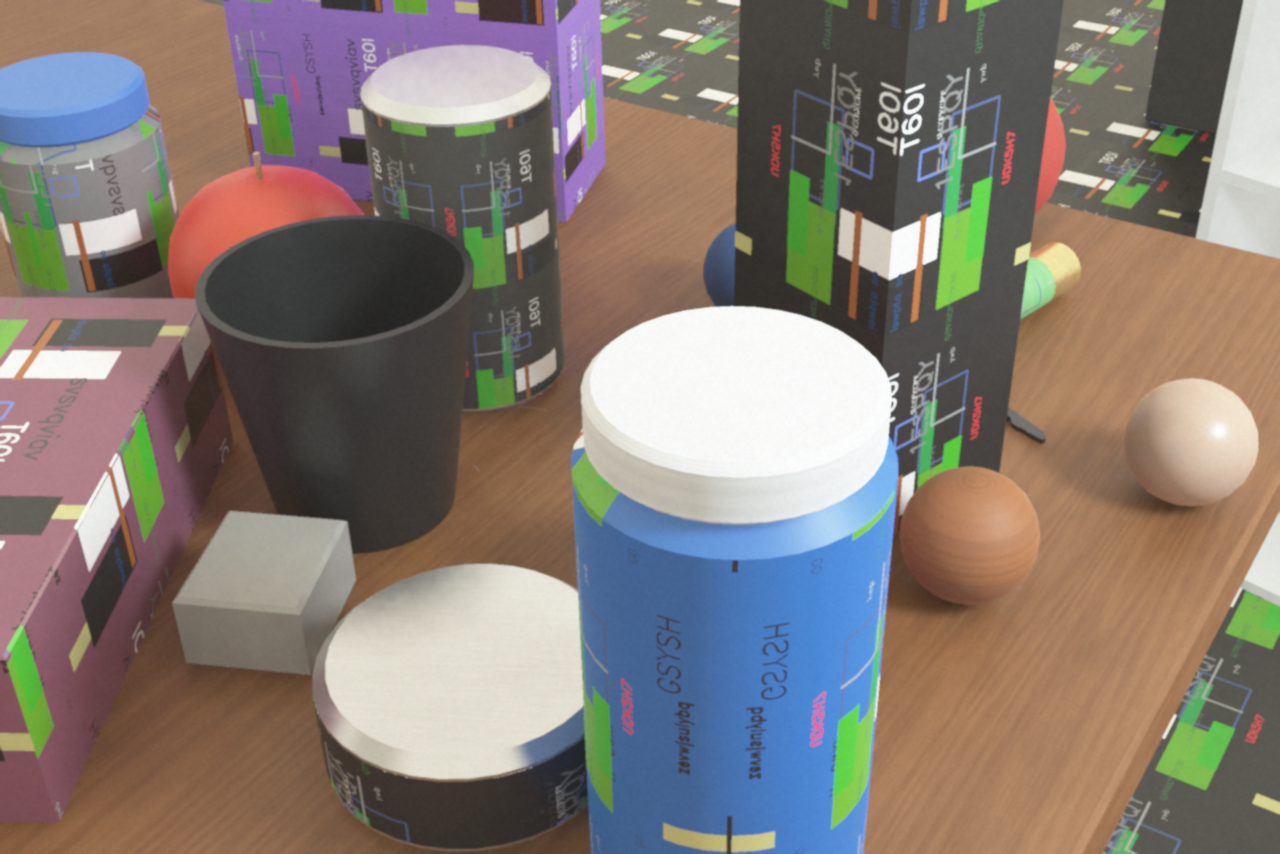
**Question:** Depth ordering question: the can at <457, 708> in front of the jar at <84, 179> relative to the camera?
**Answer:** yes

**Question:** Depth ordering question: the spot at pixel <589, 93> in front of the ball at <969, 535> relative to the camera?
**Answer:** no

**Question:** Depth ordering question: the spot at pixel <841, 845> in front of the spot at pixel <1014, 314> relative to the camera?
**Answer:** yes

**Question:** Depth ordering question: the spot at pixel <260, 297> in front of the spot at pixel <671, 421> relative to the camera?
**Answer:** no

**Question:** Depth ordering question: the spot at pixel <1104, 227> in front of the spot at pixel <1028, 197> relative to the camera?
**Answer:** no

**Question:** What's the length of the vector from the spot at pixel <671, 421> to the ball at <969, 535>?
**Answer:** 18.4 centimetres

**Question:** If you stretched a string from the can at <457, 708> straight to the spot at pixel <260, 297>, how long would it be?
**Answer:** 18.2 centimetres

